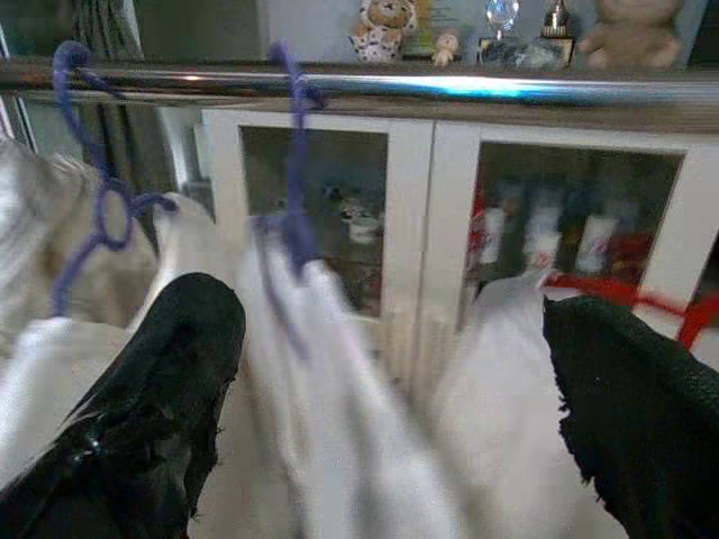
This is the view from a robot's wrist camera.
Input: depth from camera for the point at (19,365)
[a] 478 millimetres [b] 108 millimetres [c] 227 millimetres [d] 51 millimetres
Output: c
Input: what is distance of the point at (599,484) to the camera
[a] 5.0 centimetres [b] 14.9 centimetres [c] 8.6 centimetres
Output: c
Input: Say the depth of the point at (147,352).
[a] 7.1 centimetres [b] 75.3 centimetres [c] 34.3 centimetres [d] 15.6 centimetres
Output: a
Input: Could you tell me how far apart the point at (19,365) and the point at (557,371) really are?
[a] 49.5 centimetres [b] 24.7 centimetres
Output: b
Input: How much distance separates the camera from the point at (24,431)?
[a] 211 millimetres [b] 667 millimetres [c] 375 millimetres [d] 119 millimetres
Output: a
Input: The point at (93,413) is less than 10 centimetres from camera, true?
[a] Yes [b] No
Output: a
